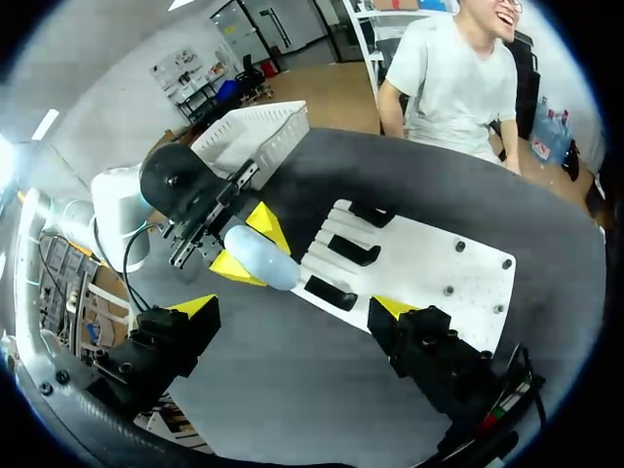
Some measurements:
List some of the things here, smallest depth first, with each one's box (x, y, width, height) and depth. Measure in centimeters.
white plastic basket: [191, 101, 118, 89], 55.0 cm
black office chair: [235, 55, 38, 45], 272.9 cm

